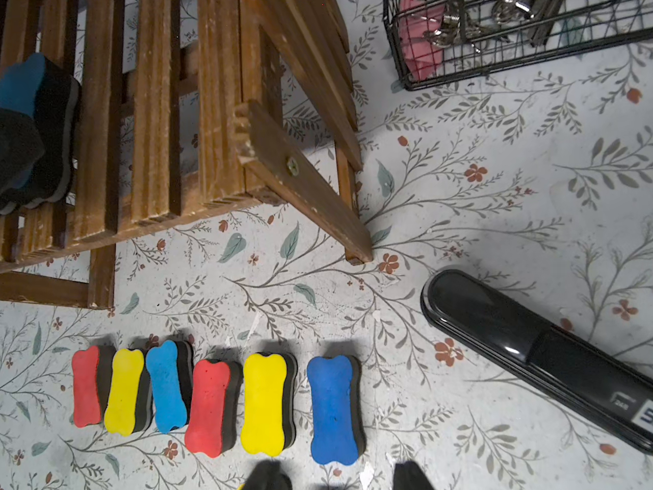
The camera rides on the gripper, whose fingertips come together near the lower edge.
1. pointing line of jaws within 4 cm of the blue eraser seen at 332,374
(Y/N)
N
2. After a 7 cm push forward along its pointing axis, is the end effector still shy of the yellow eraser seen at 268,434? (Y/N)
Y
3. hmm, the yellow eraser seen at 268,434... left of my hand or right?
Left
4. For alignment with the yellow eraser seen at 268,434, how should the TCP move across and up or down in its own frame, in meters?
Left by 0.056 m, down by 0.126 m
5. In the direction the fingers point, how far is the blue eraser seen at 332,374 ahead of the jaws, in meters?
~0.134 m
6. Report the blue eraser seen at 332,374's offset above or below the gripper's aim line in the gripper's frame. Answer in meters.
Down by 0.080 m
